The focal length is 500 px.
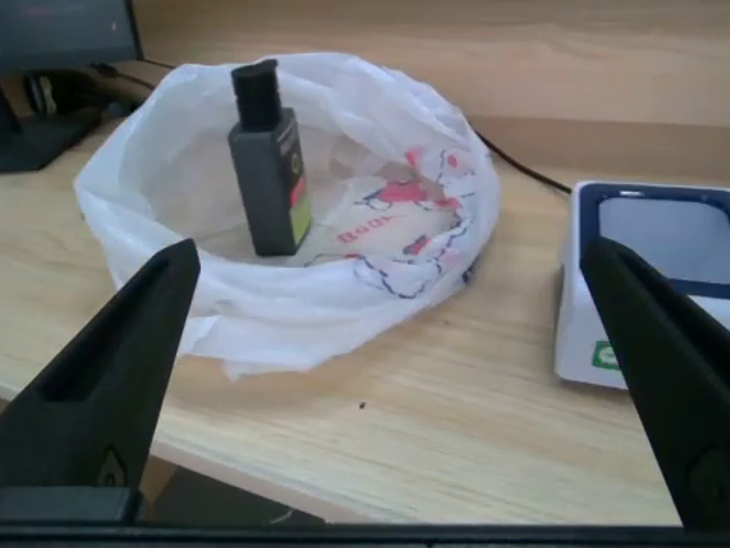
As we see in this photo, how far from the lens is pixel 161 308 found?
96 millimetres

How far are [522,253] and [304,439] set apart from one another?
20.9 cm

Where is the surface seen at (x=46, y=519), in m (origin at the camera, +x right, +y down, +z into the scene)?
(-0.037, 0.029, 0.057)

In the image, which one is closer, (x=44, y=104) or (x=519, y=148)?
(x=519, y=148)

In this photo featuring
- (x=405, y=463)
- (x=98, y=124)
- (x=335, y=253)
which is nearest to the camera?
(x=405, y=463)

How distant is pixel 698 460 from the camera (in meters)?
0.079

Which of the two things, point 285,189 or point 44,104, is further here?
point 44,104

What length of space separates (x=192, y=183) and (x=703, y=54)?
1.656 feet

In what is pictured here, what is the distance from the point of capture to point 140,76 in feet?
2.365

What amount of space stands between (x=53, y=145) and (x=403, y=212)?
0.480m

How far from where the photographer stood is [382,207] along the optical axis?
0.443 m

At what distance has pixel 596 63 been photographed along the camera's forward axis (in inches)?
20.88

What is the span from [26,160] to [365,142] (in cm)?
42.7

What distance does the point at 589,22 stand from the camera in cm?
51.0

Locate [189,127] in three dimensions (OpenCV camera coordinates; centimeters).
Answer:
(-14.4, -11.9, 40.2)

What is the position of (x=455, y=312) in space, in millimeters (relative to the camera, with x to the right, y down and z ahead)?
(57, 25, 320)

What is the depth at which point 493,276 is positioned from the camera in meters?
0.348

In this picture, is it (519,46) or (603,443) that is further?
(519,46)

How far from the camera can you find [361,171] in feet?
1.605

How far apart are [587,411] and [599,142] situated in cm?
35.8

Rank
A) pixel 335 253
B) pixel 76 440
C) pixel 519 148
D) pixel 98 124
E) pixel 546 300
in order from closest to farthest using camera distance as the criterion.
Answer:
pixel 76 440
pixel 546 300
pixel 335 253
pixel 519 148
pixel 98 124

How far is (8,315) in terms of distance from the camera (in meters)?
0.360

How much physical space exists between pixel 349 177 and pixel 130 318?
1.349 feet
